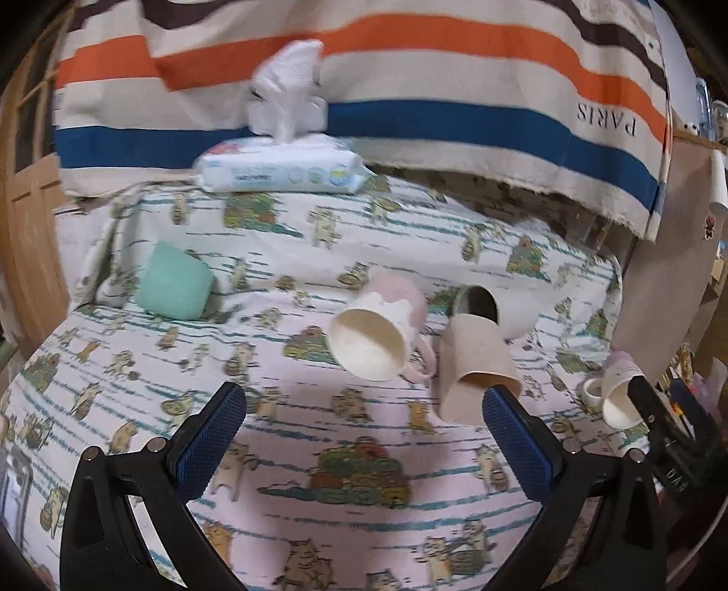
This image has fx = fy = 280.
The range from the camera to the spot at pixel (458, 231) is 34 cm.
The range from the camera to the spot at pixel (502, 148) is 29 cm.
The range from the camera to the spot at pixel (435, 85) is 28 cm.
The range from the camera to the spot at pixel (449, 144) is 34 cm.
The range from the camera to the spot at pixel (432, 113) is 31 cm.
The range from the camera to the spot at pixel (326, 398) is 25 cm.
A straight line from the spot at pixel (502, 148) to the spot at pixel (458, 231) would be 13 cm long.
From where the picture was taken, the spot at pixel (380, 128) is about 34 cm away.
